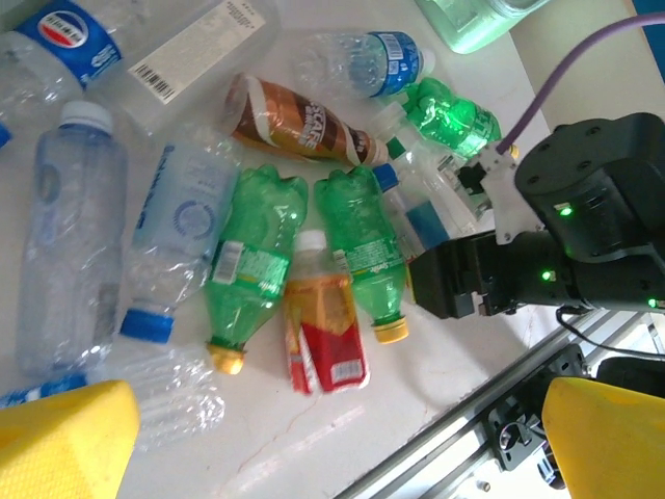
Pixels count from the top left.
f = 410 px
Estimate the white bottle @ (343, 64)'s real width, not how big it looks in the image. Around 60 millimetres.
